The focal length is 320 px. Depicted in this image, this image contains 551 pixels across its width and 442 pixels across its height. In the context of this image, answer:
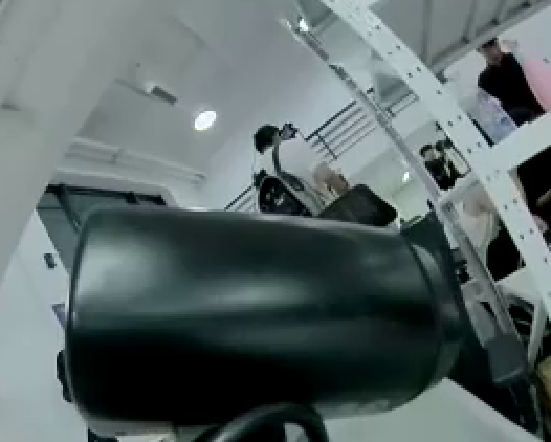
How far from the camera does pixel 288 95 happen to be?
6.998m

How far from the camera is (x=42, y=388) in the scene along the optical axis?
2.109m

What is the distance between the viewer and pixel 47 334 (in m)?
2.545

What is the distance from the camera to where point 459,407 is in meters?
0.389

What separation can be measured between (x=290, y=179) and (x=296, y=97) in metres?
5.726

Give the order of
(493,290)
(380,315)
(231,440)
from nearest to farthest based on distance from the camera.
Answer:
(231,440) → (380,315) → (493,290)

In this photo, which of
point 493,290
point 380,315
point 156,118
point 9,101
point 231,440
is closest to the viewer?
point 231,440

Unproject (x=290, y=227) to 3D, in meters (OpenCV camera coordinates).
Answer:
(0.005, 0.002, 0.110)

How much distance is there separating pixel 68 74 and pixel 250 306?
83.61 inches

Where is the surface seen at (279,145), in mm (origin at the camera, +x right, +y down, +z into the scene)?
(26, -434, 1906)

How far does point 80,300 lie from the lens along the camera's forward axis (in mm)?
76

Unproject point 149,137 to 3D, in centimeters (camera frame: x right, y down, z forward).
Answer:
(-226.0, -164.7, 585.4)

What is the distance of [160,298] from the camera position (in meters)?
0.082

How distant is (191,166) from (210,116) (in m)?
1.478

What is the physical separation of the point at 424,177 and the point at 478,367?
639 millimetres

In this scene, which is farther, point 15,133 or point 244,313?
point 15,133

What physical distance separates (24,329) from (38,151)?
183.3 cm

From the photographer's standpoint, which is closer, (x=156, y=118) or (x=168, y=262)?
(x=168, y=262)

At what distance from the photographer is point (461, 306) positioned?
84.5 cm

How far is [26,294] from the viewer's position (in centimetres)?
267.5

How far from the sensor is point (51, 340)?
2.531m

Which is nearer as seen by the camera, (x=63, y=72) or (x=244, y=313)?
(x=244, y=313)

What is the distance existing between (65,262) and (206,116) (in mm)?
3829
